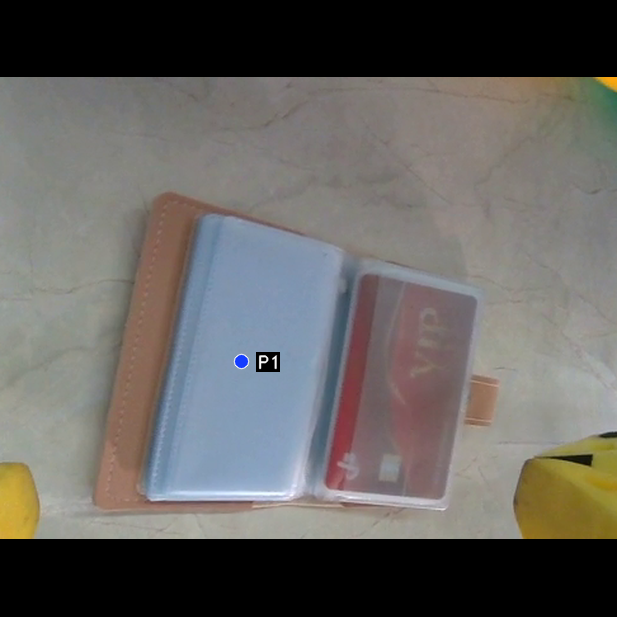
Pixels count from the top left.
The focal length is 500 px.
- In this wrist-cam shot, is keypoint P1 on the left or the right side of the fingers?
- left
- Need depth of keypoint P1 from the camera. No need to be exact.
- 7 in
